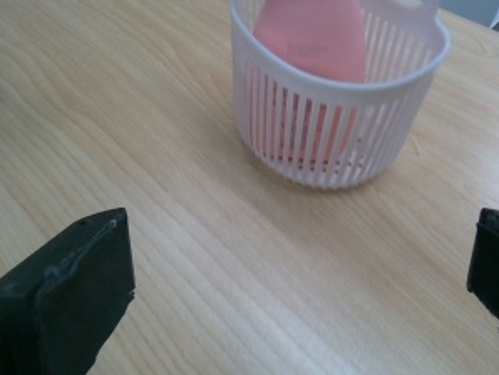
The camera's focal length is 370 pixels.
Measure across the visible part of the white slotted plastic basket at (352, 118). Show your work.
True size: about 10.9 cm
Opposite edges: (235, 93), (424, 93)
Size in the image = 424 - 235 = 189 px
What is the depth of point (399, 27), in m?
0.212
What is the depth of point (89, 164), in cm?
25.5
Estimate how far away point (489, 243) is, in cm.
8.1
